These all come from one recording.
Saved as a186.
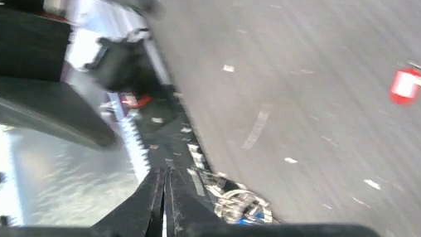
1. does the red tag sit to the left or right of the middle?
right
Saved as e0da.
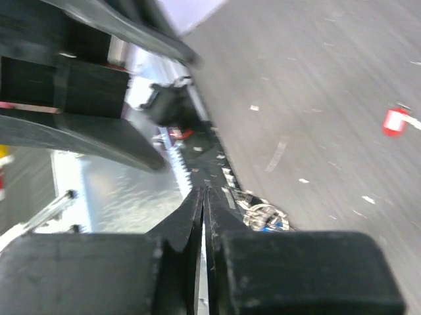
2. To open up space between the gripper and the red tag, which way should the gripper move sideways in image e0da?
left
